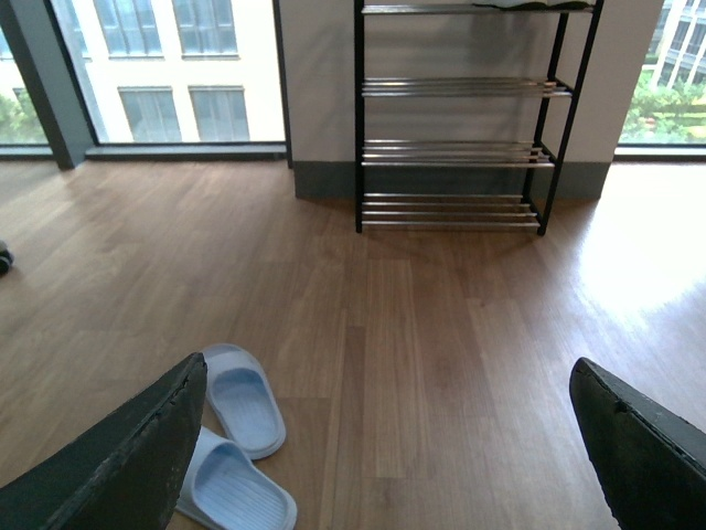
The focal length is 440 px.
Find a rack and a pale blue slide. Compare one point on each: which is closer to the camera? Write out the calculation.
Rack: pixel (503, 214), depth ≈ 131.8 cm
Pale blue slide: pixel (238, 392), depth ≈ 71.9 cm
Depths: 71.9 < 131.8
Closer: pale blue slide
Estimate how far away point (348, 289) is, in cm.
101.3
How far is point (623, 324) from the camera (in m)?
0.90
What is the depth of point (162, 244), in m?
1.21
